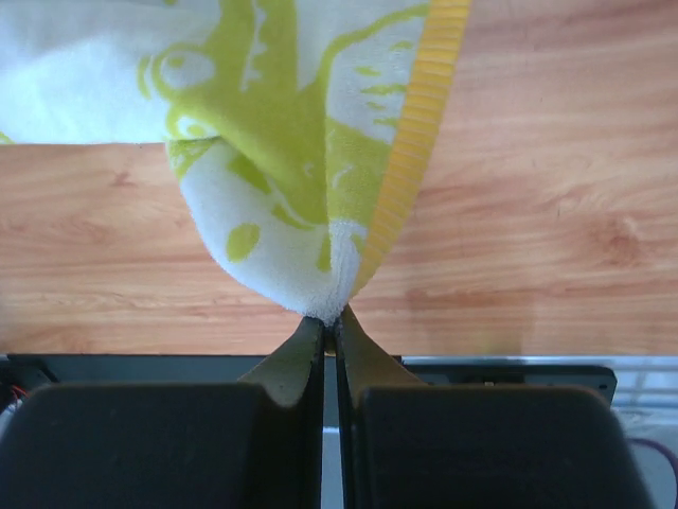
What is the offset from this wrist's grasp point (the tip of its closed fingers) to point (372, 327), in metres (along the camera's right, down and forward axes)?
(0.035, 0.045, 0.213)

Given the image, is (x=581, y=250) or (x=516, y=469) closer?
(x=516, y=469)

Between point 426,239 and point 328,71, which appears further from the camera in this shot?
point 426,239

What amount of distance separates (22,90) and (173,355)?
29.3 centimetres

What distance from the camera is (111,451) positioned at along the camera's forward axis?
0.031 meters

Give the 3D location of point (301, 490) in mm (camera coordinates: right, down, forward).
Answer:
(-5, 37, 63)

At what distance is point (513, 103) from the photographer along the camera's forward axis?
23.1 cm

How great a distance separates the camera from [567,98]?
0.737ft

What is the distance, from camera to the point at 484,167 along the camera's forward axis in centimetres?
25.7

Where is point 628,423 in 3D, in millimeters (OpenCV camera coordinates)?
(270, 157, 371)

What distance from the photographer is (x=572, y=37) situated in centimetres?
20.7

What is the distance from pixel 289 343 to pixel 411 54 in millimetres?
152

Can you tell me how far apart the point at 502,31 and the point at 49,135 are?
277mm

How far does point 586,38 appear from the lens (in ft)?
0.677

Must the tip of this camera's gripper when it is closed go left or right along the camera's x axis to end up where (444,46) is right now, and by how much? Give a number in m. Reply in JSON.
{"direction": "right", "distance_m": 0.053}

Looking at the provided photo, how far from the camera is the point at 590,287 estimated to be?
0.297 meters

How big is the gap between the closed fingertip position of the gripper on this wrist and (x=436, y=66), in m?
0.129

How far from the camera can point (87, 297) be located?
0.410 metres

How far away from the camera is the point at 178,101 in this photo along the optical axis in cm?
21.4

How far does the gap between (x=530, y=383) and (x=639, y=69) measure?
0.253m

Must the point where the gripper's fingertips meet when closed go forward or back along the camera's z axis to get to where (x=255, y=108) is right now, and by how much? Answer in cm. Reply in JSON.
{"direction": "forward", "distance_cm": 5.7}

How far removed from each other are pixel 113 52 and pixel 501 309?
0.312m

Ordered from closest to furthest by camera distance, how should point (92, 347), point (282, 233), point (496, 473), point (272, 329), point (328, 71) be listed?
point (496, 473) < point (282, 233) < point (328, 71) < point (272, 329) < point (92, 347)

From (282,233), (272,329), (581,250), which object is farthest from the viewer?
(272,329)

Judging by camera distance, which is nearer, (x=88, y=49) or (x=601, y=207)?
(x=88, y=49)

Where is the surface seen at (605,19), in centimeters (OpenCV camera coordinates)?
(13.4, -11.5, 20.0)

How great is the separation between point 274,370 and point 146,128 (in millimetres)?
204
